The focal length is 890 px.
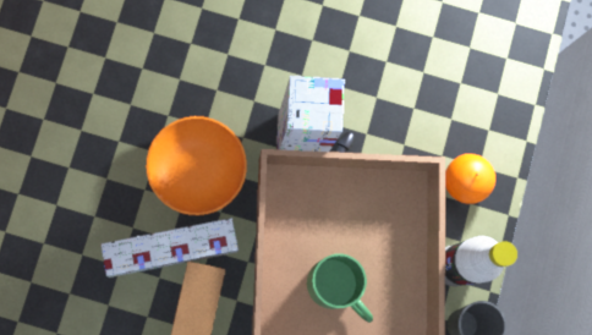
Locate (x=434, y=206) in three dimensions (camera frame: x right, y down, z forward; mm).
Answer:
(198, 55, 1291)

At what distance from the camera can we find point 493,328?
1253mm

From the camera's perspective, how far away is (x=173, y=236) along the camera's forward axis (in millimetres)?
1258

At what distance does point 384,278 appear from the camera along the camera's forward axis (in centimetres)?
131.2

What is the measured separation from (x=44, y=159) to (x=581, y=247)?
1109 mm

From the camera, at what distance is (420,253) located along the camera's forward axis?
1323 mm

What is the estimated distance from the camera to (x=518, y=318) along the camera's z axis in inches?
82.56

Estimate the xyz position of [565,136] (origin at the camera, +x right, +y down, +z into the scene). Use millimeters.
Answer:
(634, -73, 2150)

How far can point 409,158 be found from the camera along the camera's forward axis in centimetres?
127.2

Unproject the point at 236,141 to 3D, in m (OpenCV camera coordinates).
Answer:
(-0.086, -0.038, 1.295)

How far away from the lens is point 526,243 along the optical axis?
7.209ft

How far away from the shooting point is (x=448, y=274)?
1.264 m

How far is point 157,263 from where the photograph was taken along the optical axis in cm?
124.9

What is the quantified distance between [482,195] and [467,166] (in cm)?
4.6
